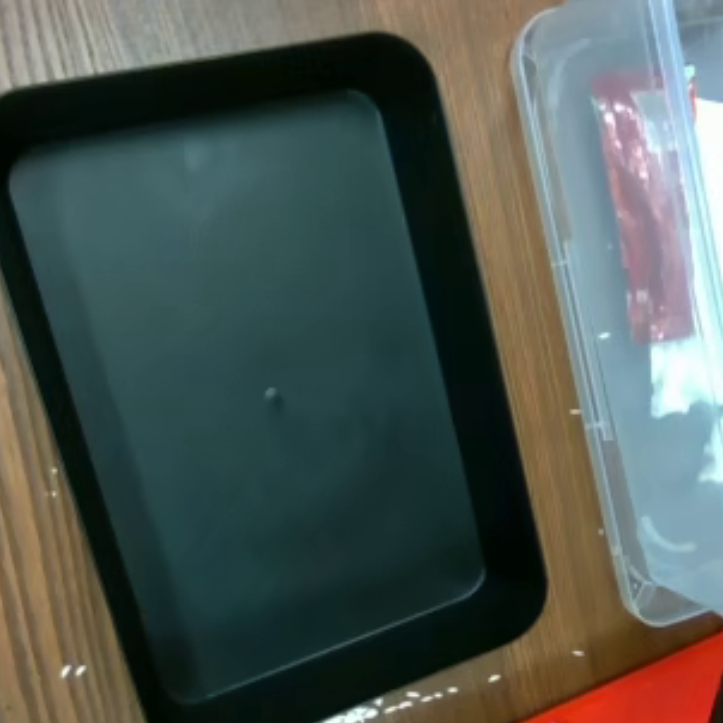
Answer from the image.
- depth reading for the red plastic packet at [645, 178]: 0.386 m.
